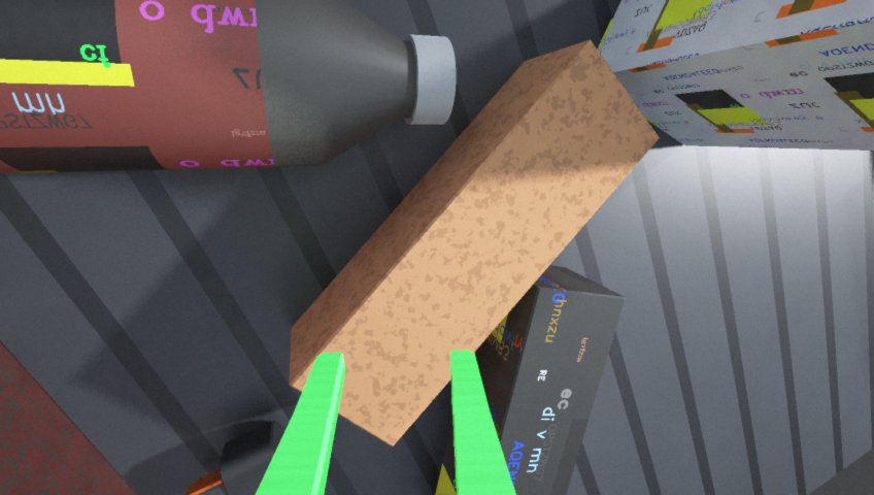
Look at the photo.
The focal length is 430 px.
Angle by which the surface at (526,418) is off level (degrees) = 0
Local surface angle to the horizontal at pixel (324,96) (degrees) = 32
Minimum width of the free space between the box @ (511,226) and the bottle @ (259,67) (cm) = 1.5
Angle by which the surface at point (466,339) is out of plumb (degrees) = 90
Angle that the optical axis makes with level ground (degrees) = 68
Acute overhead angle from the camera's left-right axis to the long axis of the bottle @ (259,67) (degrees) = 0
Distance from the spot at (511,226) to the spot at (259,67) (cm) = 9.6
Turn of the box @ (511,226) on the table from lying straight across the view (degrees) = 47
